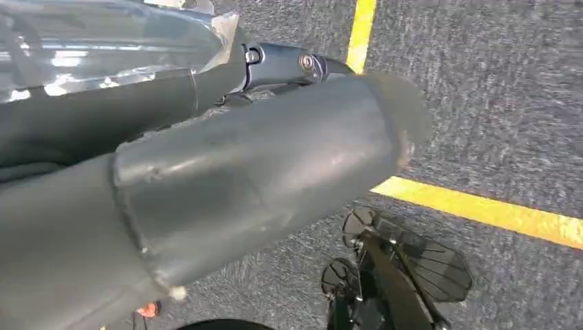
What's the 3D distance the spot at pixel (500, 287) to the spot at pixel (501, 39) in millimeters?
I get 284 millimetres.
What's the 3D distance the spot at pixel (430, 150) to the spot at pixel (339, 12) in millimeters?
I get 229 millimetres.
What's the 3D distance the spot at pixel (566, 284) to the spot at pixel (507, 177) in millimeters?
I get 125 millimetres.
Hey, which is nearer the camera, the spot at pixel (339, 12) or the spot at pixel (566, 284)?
That's the spot at pixel (566, 284).
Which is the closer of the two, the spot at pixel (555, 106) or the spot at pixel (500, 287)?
It's the spot at pixel (555, 106).
